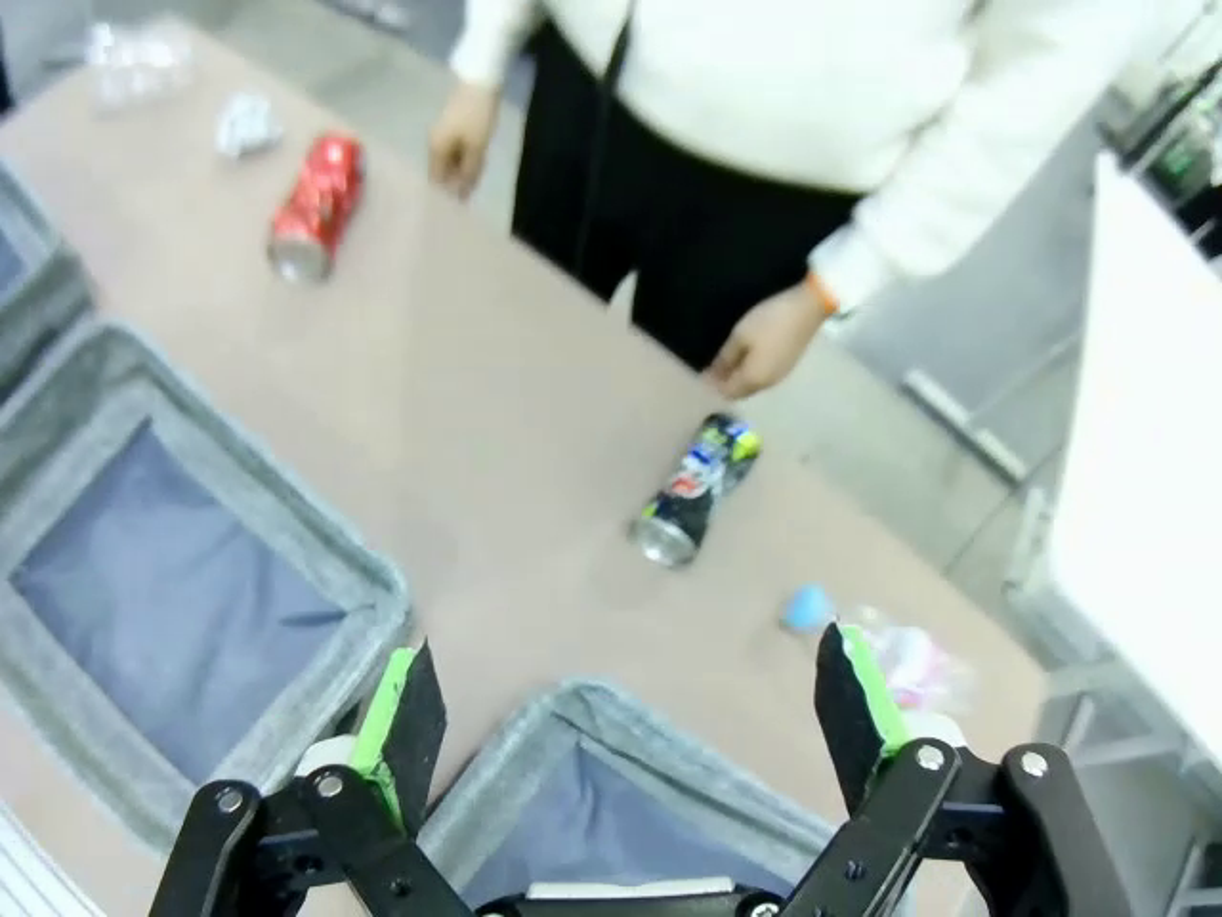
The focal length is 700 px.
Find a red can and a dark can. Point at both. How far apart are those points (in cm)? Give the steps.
Red can: pixel (314, 201), depth ≈ 48.9 cm
Dark can: pixel (695, 490), depth ≈ 47.3 cm
Difference across the image ≈ 36.9 cm
Depth difference = 48.9 - 47.3 = 1.6 cm
Distance = √(difference across the image² + depth difference²) = √(36.9² + 1.6²) = 36.9 cm
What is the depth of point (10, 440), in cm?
32.7
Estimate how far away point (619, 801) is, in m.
0.413
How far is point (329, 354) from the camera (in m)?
0.490
